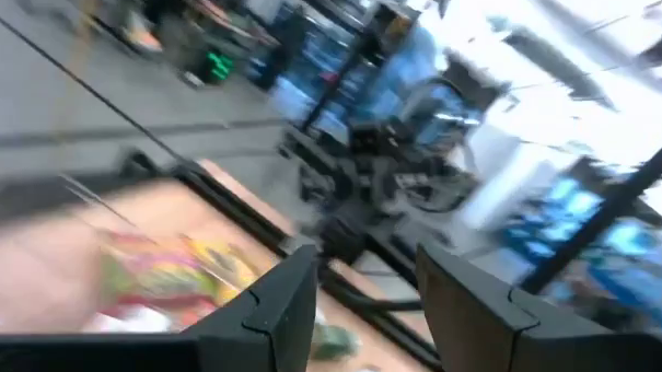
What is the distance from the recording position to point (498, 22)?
12.476ft

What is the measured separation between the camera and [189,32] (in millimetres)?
4179

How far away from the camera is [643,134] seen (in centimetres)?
372.0

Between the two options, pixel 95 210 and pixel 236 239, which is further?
pixel 236 239

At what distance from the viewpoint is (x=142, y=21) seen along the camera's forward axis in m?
3.83

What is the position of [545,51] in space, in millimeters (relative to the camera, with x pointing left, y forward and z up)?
(-2250, 3715, 1408)

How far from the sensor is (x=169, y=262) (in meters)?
0.49

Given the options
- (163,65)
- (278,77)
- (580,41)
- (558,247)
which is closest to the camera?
(558,247)

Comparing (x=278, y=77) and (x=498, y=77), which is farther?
(x=278, y=77)

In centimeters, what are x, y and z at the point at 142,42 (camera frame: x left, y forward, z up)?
(205.1, 385.3, 156.6)

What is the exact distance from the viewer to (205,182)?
79.5 centimetres

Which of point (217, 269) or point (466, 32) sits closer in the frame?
point (217, 269)

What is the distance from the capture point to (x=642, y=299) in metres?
3.40

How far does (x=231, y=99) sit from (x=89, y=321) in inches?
182.29

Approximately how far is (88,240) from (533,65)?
15.234 feet

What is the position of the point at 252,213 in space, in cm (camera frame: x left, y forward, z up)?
(17.9, 80.1, -6.3)

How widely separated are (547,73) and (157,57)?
443.5cm

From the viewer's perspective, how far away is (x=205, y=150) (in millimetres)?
3015

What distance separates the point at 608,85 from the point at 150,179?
14.437ft

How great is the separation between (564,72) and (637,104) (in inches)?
29.54

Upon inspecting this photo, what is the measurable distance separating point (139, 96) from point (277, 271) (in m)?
3.54

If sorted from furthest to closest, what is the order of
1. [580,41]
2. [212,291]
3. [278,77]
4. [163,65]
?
[278,77], [163,65], [580,41], [212,291]

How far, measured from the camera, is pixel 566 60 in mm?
3620
